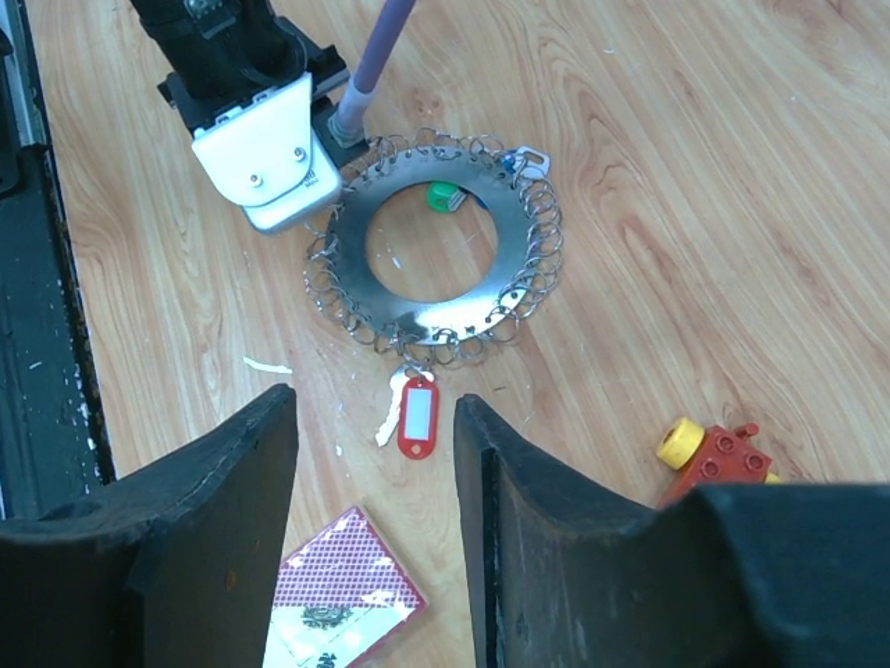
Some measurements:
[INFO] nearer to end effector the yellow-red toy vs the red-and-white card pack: the red-and-white card pack
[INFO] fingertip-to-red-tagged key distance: 212 mm
